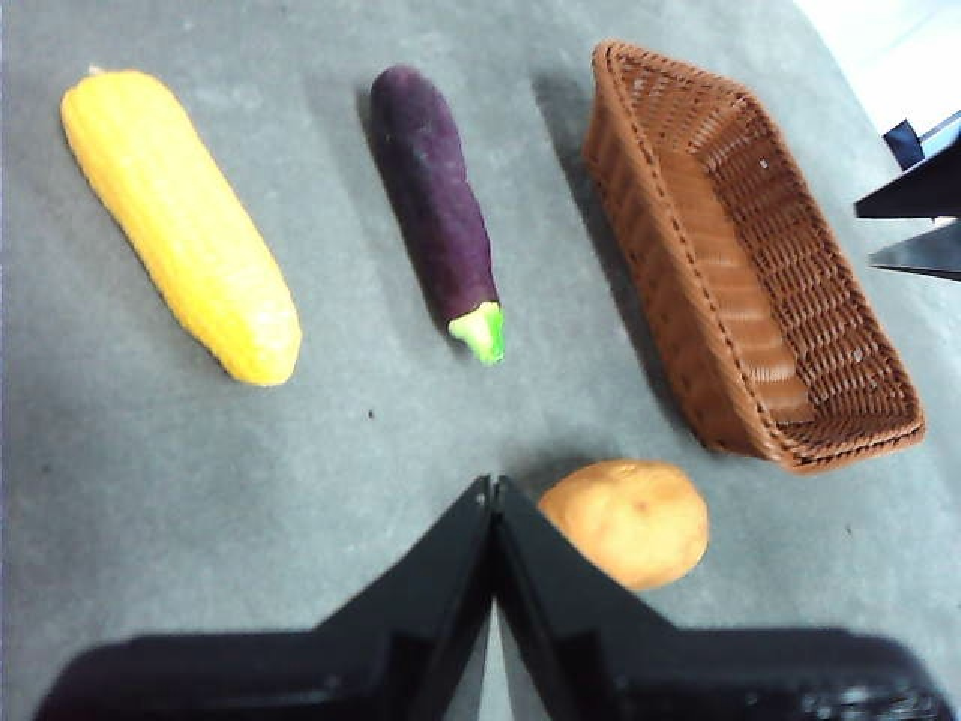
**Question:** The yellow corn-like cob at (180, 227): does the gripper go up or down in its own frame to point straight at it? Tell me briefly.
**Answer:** Move up.

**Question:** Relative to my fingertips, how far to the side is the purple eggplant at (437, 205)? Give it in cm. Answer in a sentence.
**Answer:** The left-right offset of the purple eggplant at (437, 205) with respect to the end effector is 2.6 centimeters to the left.

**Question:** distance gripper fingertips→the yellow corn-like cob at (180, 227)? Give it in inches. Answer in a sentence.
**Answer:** From the end effector fingertips to the yellow corn-like cob at (180, 227) it is 6.9 inches.

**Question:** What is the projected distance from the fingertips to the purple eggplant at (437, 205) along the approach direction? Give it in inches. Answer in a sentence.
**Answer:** The forward offset of the purple eggplant at (437, 205) from the gripper's fingertips along the gripper's axis is 8.7 inches.

